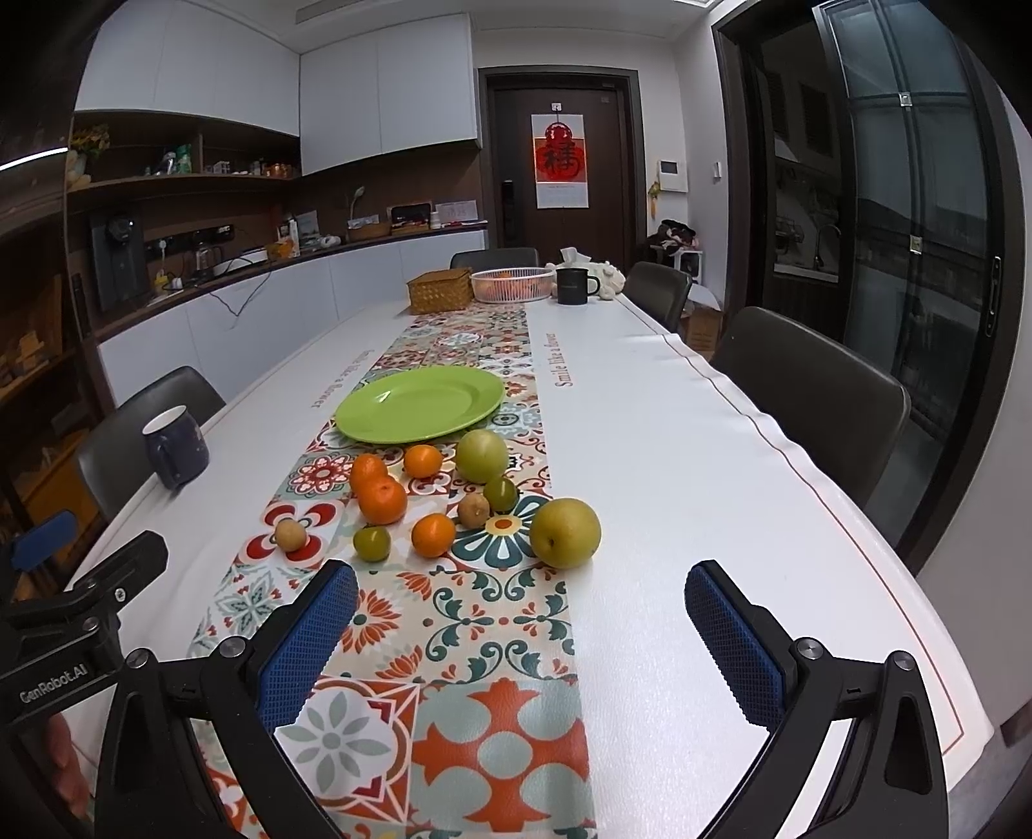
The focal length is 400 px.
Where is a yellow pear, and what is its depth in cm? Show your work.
Location: (565, 533)
Edges: (529, 533), (601, 533)
Size in pixels = 601 - 529 = 72 px
Real size ≈ 4.9 cm
Depth = focal length · real size / size in pixels = 400 · 4.9 / 72 = 27.2 cm
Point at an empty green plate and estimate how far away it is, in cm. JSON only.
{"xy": [420, 404], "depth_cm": 51.0}
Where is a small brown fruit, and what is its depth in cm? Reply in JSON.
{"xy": [291, 534], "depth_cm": 28.3}
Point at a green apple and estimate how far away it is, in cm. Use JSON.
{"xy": [482, 455], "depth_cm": 34.7}
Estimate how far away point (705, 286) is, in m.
1.987
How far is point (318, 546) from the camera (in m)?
0.298
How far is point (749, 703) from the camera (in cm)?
6.3
